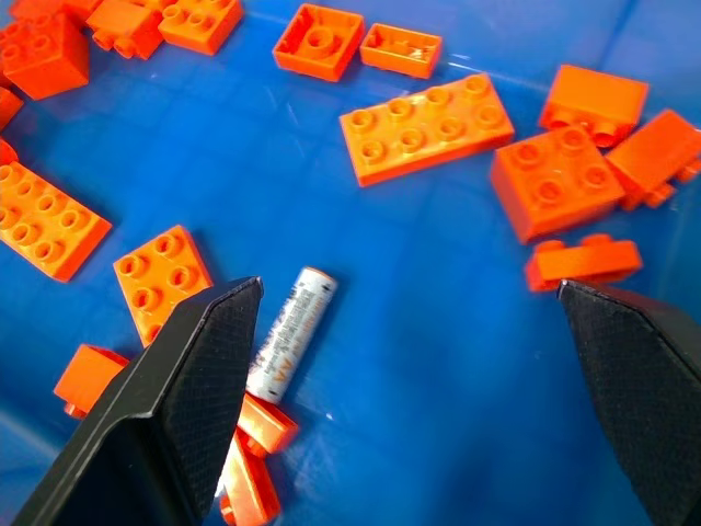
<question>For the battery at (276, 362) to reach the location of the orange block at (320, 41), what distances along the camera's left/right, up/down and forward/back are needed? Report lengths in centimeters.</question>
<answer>right by 1.2 centimeters, up by 13.5 centimeters and forward by 5.0 centimeters</answer>
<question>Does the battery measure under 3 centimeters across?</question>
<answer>yes</answer>
